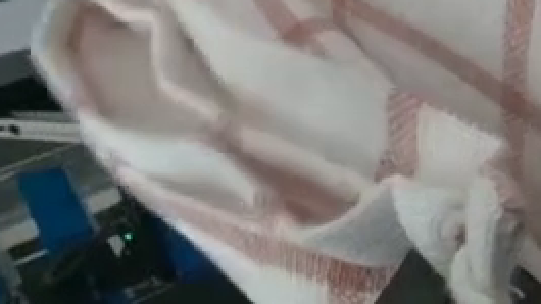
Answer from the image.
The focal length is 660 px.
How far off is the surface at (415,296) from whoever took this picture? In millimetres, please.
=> 84 mm.
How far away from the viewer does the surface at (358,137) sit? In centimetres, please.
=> 13.2 cm.
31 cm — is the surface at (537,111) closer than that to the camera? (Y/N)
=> Y.
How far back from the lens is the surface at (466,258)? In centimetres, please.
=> 8.9 cm.
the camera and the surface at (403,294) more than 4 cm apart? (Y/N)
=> Y.
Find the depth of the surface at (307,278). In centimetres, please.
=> 12.6 cm.
